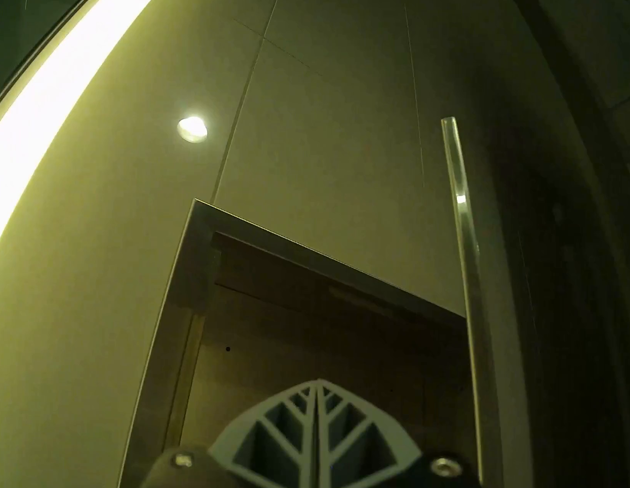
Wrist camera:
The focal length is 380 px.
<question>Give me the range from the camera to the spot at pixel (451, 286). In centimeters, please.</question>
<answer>53.4 cm</answer>
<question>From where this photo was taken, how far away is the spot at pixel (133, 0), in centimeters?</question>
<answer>38.2 cm</answer>
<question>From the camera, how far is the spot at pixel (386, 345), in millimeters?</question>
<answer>527 mm</answer>
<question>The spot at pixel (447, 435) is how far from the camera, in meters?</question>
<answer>0.495 m</answer>
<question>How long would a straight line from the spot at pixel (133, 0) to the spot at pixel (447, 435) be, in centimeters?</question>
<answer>67.7 cm</answer>
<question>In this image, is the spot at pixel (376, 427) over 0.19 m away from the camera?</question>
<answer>no</answer>
